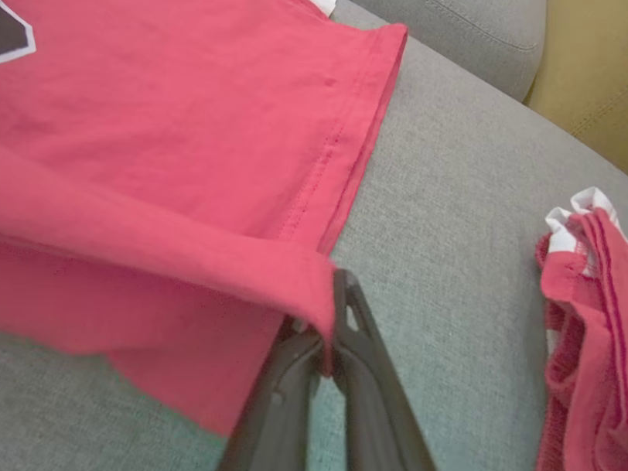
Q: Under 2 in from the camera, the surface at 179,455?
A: nope
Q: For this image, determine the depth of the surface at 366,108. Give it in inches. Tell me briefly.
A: Measured from the camera, the surface at 366,108 is 7.9 in away.
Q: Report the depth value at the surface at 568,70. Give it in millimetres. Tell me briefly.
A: From the viewpoint of this photo, the surface at 568,70 is 436 mm away.
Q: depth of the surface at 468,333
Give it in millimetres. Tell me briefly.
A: The camera sees the surface at 468,333 at a depth of 167 mm.
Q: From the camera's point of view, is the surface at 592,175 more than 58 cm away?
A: nope
